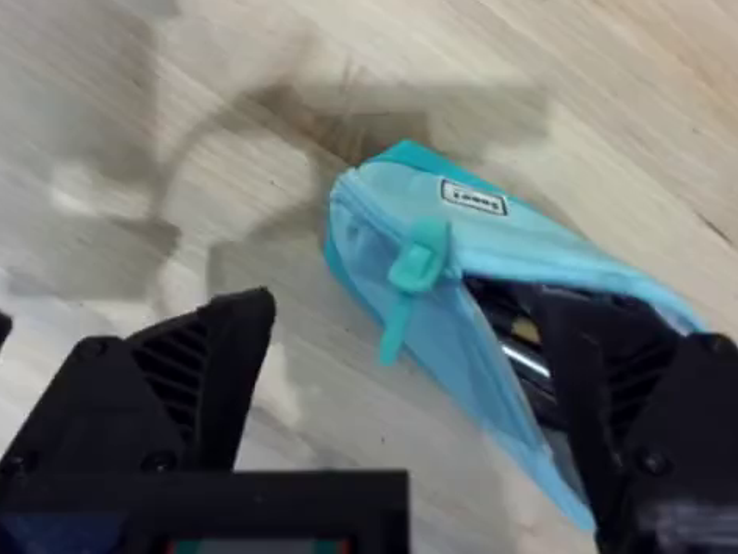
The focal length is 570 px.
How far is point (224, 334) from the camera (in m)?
0.17
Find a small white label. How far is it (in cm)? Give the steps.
Pixel: (460, 194)
Edge pixels: (441, 188), (505, 208)
Apparent size = √((505 - 441)² + (208 - 188)²) = 67 px
Real size ≈ 3.2 cm
Depth = focal length × real size / apparent size = 570 × 3.2 / 67 = 27.2 cm
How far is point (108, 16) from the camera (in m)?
0.27
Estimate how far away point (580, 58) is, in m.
0.30
